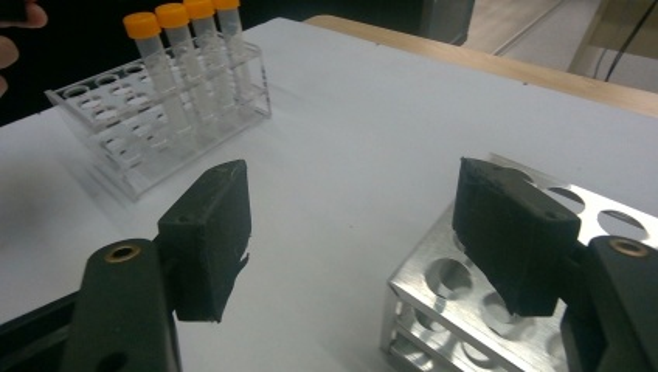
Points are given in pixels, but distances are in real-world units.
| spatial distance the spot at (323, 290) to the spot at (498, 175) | 14.8 cm |
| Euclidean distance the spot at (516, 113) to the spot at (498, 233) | 30.6 cm |
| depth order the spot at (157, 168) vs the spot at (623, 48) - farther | the spot at (623, 48) |
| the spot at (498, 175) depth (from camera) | 9.0 cm |
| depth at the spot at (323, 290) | 21.1 cm |
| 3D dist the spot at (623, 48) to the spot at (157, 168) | 151.0 cm |
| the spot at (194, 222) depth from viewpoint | 6.9 cm |
